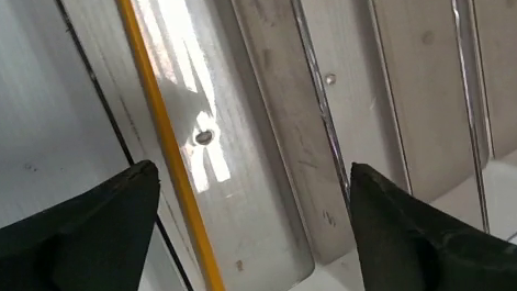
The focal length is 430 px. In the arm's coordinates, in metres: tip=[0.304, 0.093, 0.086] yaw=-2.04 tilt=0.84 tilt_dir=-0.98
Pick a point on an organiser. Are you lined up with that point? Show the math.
Organiser: pixel (303, 43)
Where the gripper would land, going straight down: (185, 133)
Gap right in the image ≈ 0.030 m
Gap up in the image ≈ 0.044 m
Image right, in the arm's axes = (cos(yaw), sin(yaw)) = (cos(-2.04), sin(-2.04)) = (-0.452, -0.892)
Image up, in the arm's axes = (-sin(yaw), cos(yaw)) = (0.892, -0.452)
Move = gap right × image right + gap up × image up = 0.030 × (-0.452, -0.892) + 0.044 × (0.892, -0.452) = (0.026, -0.047) m
Goal = tip + move = (0.304, 0.093) + (0.026, -0.047) = (0.330, 0.046) m
Length of the move = √(0.026² + (-0.047)²) = 0.054 m
Lined up (within 0.02 m)? 0.054 ≥ 0.02, so no
